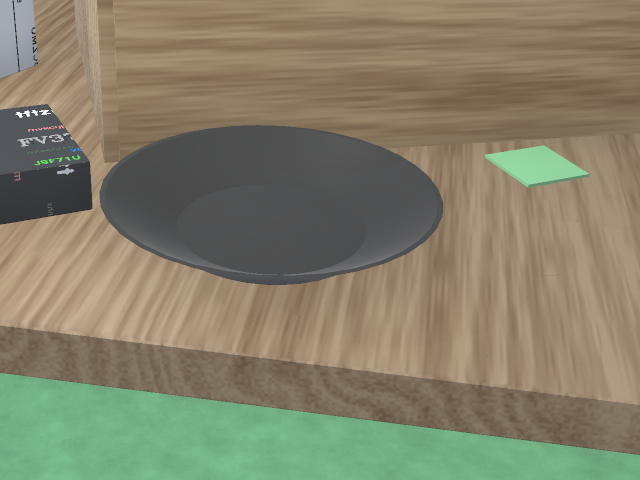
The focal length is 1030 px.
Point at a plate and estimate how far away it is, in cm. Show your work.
Location: (271, 203)
Opposite edges: (100, 205), (442, 205)
Apparent size = 442 − 100 = 342 px
Actual size ≈ 17.4 cm
Distance = focal length × actual size / apparent size = 1030 × 17.4 / 342 = 52.4 cm
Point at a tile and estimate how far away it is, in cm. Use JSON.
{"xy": [536, 166], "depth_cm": 63.6}
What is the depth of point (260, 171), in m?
0.592
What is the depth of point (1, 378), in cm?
193.5
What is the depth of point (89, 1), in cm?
62.6
